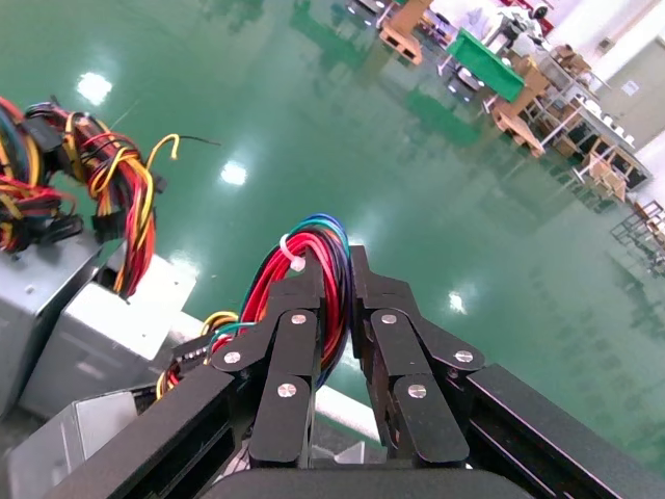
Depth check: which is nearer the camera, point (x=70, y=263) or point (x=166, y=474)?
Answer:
point (x=166, y=474)
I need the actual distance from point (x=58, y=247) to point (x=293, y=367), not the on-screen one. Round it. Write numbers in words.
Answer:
twenty-seven centimetres
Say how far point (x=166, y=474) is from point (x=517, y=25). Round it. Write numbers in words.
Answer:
three hundred forty-three centimetres
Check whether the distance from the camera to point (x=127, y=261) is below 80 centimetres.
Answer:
yep
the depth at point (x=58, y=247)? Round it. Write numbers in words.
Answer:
twenty-nine centimetres
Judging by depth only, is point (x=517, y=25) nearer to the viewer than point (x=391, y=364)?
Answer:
nope
